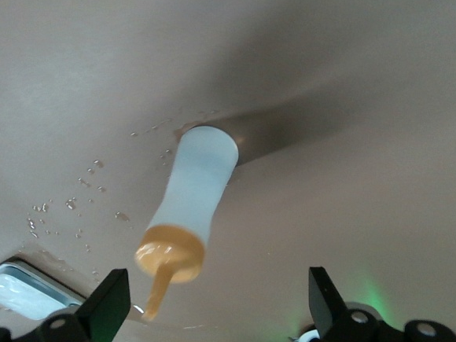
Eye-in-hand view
| fingertips to the whitish orange-capped squeeze bottle near x=189, y=207 | left 1 inch; up 0 inches; forward 4 inches |
